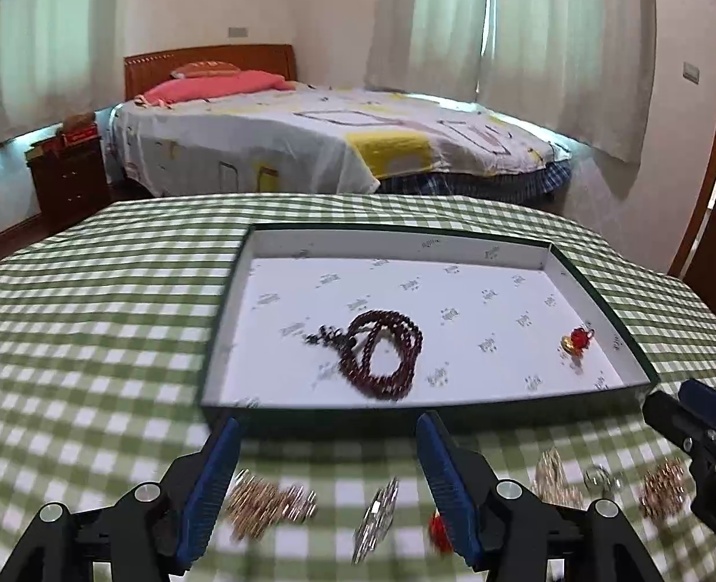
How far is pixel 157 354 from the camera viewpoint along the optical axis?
0.226 meters

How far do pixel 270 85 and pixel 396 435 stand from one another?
7.586 ft

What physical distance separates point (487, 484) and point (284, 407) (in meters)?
0.110

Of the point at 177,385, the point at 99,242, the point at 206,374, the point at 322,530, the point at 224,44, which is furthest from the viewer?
the point at 224,44

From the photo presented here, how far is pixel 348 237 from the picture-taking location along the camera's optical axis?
1.127 feet

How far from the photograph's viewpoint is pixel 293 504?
0.495 feet

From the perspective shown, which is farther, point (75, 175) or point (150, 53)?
point (150, 53)

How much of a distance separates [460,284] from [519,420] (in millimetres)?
163

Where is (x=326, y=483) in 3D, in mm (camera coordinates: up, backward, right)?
(-100, -166, -15)

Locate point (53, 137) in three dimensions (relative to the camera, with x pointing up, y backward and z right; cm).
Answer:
(94.5, -130.1, -165.4)

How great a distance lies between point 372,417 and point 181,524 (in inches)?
4.92

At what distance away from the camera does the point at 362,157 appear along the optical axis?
583 millimetres

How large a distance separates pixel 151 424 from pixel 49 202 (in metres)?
2.068

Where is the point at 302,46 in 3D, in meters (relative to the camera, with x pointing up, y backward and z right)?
(2.003, -2.357, -0.393)

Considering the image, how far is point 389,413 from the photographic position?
0.561 ft

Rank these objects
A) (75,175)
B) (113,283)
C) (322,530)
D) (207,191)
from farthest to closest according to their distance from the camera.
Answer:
(75,175)
(207,191)
(113,283)
(322,530)

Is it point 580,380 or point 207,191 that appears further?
point 207,191

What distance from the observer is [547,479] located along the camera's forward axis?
17.2 cm

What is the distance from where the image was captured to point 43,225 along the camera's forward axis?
1.535 m

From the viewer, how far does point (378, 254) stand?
354mm

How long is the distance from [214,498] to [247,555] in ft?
0.285

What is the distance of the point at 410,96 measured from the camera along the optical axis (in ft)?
6.170

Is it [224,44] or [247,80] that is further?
[224,44]
